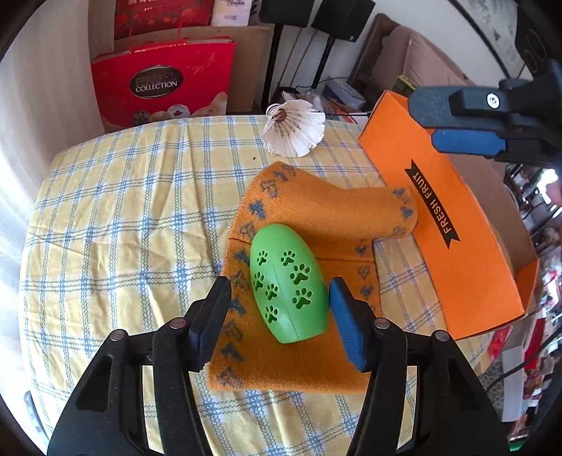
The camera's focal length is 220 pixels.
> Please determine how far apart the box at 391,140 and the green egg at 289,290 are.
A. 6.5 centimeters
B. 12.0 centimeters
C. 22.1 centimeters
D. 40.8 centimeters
C
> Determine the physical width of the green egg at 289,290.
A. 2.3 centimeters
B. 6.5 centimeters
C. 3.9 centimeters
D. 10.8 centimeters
C
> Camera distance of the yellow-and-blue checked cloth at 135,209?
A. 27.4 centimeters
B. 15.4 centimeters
B
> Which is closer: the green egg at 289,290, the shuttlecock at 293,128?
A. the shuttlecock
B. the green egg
B
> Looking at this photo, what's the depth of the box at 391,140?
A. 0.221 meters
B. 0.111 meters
A
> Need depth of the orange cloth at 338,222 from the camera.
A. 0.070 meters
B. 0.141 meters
B
